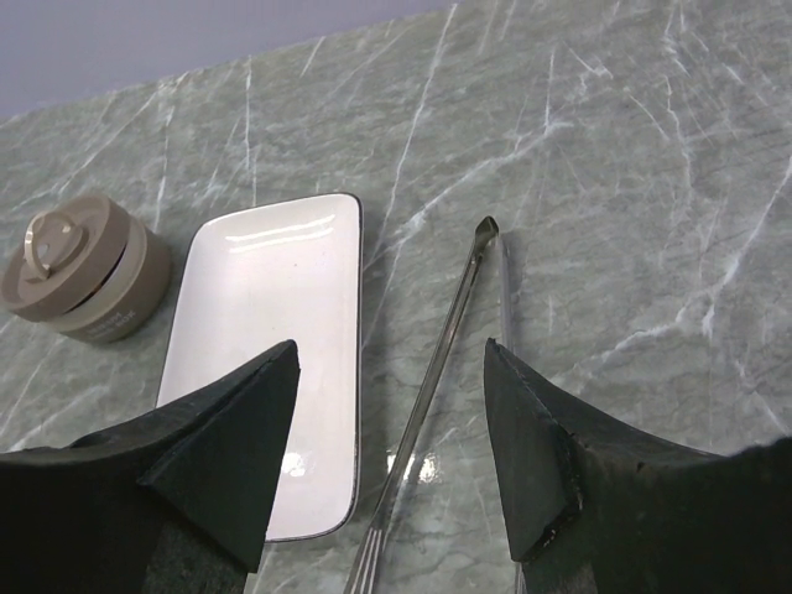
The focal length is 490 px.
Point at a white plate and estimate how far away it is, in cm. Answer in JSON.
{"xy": [274, 271], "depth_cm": 39.8}
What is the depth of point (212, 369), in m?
0.369
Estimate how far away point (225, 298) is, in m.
0.395
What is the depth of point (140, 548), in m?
0.066
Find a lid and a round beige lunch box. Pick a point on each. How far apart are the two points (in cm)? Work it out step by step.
Lid: pixel (76, 241), depth: about 38.1 cm
Round beige lunch box: pixel (89, 271), depth: about 37.4 cm
Difference across the image: about 2.8 cm
Depth difference = 38.1 - 37.4 = 0.7 cm
Straight-line distance = sqrt(difference across the image^2 + depth difference^2) = sqrt(2.8^2 + 0.7^2) = 2.9 cm
